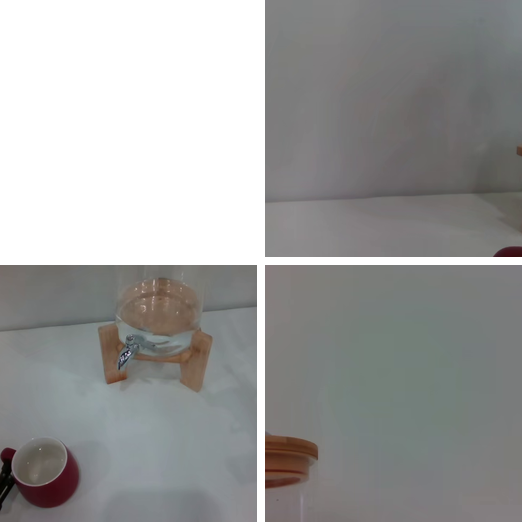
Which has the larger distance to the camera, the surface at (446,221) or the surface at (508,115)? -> the surface at (508,115)
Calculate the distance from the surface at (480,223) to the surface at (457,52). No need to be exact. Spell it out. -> twenty-eight centimetres
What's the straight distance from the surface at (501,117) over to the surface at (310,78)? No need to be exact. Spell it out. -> thirty-four centimetres
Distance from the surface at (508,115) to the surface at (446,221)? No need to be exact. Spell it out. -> twenty-five centimetres
